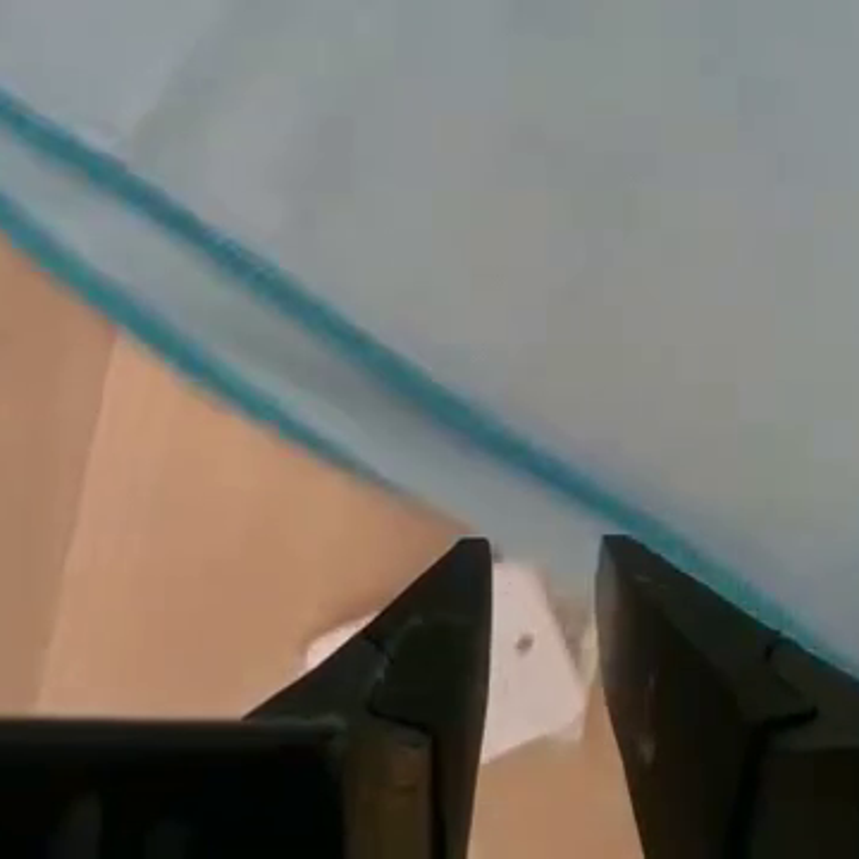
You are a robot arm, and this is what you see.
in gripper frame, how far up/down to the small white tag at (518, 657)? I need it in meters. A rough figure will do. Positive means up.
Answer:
-0.04
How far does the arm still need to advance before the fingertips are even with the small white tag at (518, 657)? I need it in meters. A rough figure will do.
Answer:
0.04
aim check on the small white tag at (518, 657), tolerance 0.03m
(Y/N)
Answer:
N
